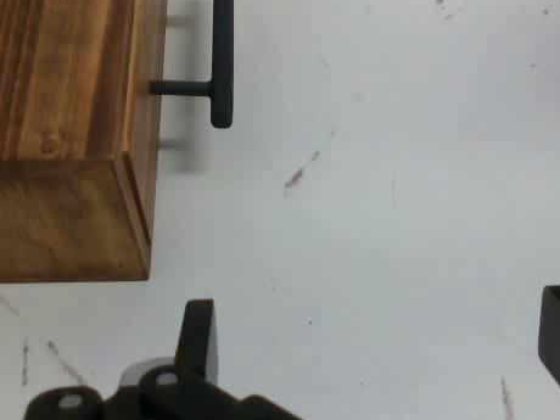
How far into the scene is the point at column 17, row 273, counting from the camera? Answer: roughly 462 mm
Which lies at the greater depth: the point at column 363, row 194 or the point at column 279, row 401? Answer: the point at column 363, row 194
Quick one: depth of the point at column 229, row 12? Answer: roughly 518 mm
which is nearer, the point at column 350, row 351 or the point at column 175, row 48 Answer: the point at column 350, row 351
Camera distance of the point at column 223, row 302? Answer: roughly 473 mm
